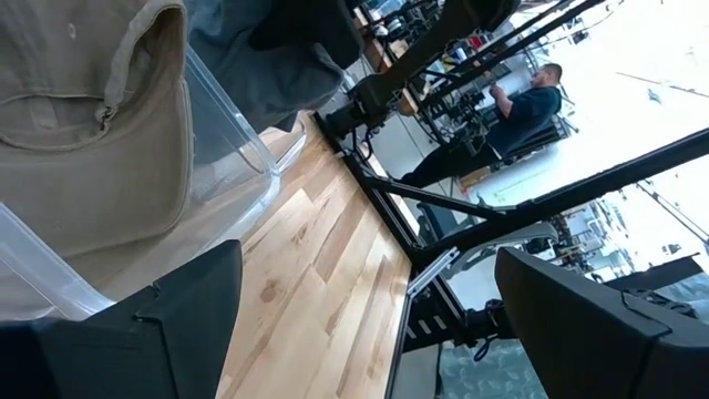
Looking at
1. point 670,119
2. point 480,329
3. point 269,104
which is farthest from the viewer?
point 670,119

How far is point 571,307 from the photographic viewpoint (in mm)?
81

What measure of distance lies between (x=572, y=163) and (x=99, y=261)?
4680 mm

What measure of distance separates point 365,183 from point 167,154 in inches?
21.55

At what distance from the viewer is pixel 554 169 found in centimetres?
422.6

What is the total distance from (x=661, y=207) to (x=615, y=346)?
462.2 centimetres

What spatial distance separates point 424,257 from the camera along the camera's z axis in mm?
845

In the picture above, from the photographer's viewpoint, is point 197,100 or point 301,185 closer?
point 197,100

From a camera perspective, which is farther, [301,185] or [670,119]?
[670,119]

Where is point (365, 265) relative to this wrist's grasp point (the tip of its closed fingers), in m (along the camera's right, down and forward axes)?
(0.005, 0.098, 0.560)

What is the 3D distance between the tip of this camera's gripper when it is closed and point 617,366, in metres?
0.059

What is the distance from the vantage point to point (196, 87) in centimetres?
28.5

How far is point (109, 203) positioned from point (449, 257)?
0.686m

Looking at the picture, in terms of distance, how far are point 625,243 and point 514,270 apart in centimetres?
470.6

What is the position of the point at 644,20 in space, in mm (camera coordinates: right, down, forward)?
(2783, -1764, 3436)

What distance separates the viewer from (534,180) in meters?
4.399

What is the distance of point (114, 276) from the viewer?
30.0 cm

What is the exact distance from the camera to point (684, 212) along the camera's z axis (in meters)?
3.408

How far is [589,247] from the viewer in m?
4.033

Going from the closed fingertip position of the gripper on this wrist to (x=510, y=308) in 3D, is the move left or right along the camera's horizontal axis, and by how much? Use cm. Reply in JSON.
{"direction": "right", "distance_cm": 3.4}

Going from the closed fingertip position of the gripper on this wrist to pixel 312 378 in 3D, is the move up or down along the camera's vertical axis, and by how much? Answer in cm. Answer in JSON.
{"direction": "down", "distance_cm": 19.8}

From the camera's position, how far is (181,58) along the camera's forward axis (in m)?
0.270

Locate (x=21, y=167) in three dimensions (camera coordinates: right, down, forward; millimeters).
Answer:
(-238, -25, 252)

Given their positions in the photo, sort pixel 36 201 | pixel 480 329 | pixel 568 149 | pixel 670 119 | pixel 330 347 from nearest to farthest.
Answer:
pixel 36 201, pixel 330 347, pixel 480 329, pixel 670 119, pixel 568 149

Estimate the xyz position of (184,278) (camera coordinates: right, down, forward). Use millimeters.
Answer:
(-36, 16, 75)

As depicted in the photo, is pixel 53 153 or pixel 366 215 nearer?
pixel 53 153

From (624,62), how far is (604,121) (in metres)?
0.595
